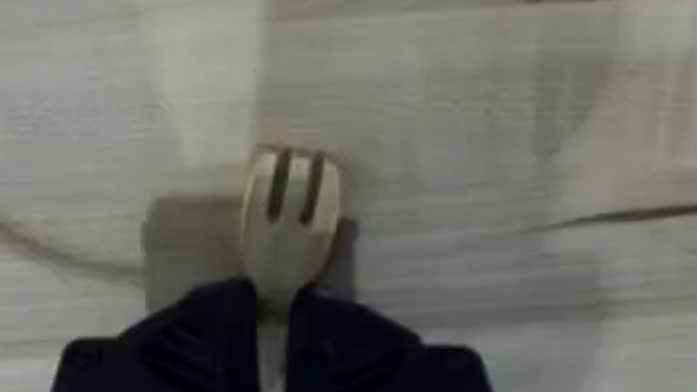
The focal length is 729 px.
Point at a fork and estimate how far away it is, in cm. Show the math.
Position in the image: (289, 219)
Edge pixels: (240, 225), (334, 239)
Size in pixels = sqrt((334 - 240)^2 + (239 - 225)^2) = 95 px
Actual size: about 2.7 cm
Depth = focal length * actual size / size in pixels = 729 * 2.7 / 95 = 20.7 cm
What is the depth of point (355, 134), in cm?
18.7
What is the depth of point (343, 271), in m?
0.207
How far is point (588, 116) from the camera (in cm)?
18.7
